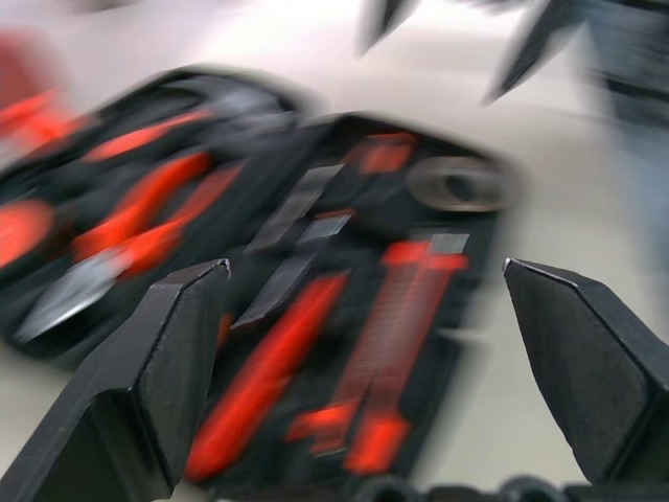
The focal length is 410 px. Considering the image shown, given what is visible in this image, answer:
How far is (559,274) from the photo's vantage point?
0.082 m

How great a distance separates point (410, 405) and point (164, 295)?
0.133 metres

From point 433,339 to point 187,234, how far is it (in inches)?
5.55

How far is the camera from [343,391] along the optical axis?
184 mm

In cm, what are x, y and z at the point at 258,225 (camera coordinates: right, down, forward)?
(-4.4, -1.6, 24.2)

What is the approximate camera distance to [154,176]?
0.844 feet

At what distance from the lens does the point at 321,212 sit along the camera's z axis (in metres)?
0.247

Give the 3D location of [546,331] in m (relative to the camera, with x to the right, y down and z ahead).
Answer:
(0.044, 0.016, 0.085)

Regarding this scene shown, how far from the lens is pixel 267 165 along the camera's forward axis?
0.265 m

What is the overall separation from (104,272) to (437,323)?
0.171m

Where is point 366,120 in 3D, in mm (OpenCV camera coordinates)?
(23, -93, 293)

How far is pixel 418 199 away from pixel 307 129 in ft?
0.314

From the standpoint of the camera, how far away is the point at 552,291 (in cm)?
8.3

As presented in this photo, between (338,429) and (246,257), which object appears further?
(246,257)

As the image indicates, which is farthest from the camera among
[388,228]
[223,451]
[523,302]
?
[388,228]

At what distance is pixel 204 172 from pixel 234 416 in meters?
0.159

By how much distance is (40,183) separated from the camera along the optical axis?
0.252 meters

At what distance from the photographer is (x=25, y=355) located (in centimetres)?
18.6

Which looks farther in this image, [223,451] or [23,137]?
[23,137]

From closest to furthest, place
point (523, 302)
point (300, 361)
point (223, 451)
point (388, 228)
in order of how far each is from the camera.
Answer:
point (523, 302), point (223, 451), point (300, 361), point (388, 228)

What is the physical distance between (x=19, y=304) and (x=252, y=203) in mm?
130

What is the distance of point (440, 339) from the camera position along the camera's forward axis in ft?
0.631

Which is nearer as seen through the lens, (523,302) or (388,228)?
(523,302)
